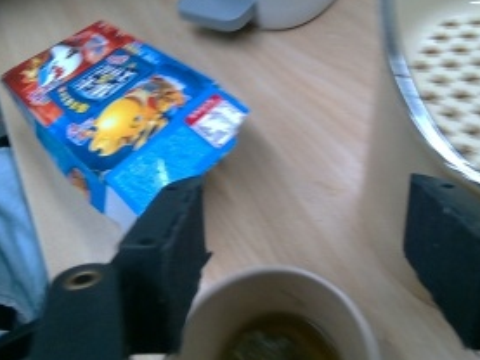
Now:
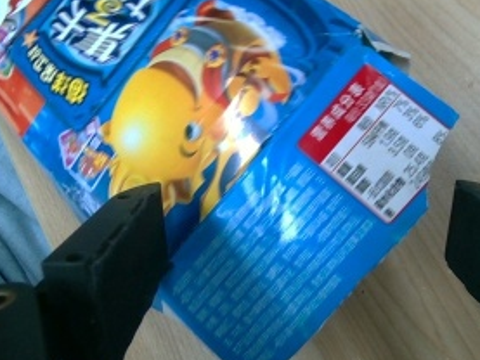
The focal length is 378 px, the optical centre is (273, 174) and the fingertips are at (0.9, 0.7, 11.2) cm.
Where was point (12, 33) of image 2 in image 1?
[53, 87]
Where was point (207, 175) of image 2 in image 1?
[141, 133]
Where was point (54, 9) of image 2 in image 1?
[78, 78]
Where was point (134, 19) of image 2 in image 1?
[119, 82]
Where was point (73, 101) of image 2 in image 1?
[80, 112]
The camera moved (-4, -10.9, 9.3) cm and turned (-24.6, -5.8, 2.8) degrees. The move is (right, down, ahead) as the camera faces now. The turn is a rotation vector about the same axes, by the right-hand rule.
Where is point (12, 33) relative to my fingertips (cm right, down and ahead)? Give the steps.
In image 1: (53, 87)
Lens distortion: small
Corrected for the turn = (53, 87) rotated by (24.6, 5.8, -2.8) degrees = (53, -91)
Parallax in y = -91 - 33 = -124 px
Pixels from centre = -91 - 174 = -265 px
Depth = (focal length × move down - pixels from centre × move ahead) / parallax = (378 × (-10.9) - (-265) × 9.3) / (-124) = (-4120.2 - (-2464.5)) / (-124) = -1655.7 / (-124) = 13.4 cm
Right of the camera = (x - centre x) × depth / focal length = (12 - 273) × 13.4 / 378 = -9.3 cm
Down from the camera = (y - centre y) × depth / focal length = (33 - 174) × 13.4 / 378 = -5.0 cm
Offset = (right, down, depth) - fingertips = (-9.3, -5.0, 13.4) - (0.9, 0.7, 11.2) = (-10.2, -5.7, 2.2) cm
If I closed now, would that point be between the fingertips? no
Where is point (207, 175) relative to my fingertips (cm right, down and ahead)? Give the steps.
In image 1: (141, 133)
Lens distortion: small
Corrected for the turn = (141, 133) rotated by (24.6, 5.8, -2.8) degrees = (161, -40)
Parallax in y = -40 - 175 = -215 px
Pixels from centre = -40 - 174 = -214 px
Depth = (focal length × move down - pixels from centre × move ahead) / parallax = (378 × (-10.9) - (-214) × 9.3) / (-215) = (-4120.2 - (-1990.2)) / (-215) = -2130 / (-215) = 9.9 cm
Right of the camera = (x - centre x) × depth / focal length = (207 - 273) × 9.9 / 378 = -1.7 cm
Down from the camera = (y - centre y) × depth / focal length = (175 - 174) × 9.9 / 378 = 0.0 cm
Offset = (right, down, depth) - fingertips = (-1.7, 0.0, 9.9) - (0.9, 0.7, 11.2) = (-2.6, -0.7, -1.3) cm
If I closed now, would that point be between the fingertips? maybe
